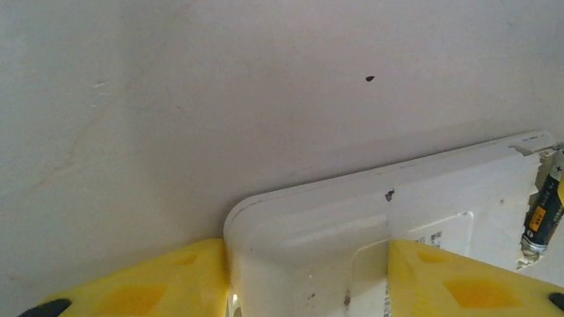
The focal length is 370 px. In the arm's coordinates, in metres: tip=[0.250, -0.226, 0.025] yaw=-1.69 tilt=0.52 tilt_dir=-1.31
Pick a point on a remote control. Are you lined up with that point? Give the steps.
Remote control: pixel (320, 234)
Spot straight below the gripper: (307, 258)
Gap right in the image ≈ 0.000 m
Gap up in the image ≈ 0.011 m
Image right, in the arm's axes = (cos(yaw), sin(yaw)) = (cos(-1.69), sin(-1.69)) = (-0.119, -0.993)
Image up, in the arm's axes = (-sin(yaw), cos(yaw)) = (0.993, -0.119)
Move = gap right · image right + gap up · image up = 0.000 · (-0.119, -0.993) + 0.011 · (0.993, -0.119) = (0.011, -0.001) m
New position = tip + move = (0.250, -0.226) + (0.011, -0.001) = (0.261, -0.227) m
Length of the move = √(0.011² + (-0.001)²) = 0.011 m
Lined up (within 0.02 m)? 0.011 < 0.02, so yes
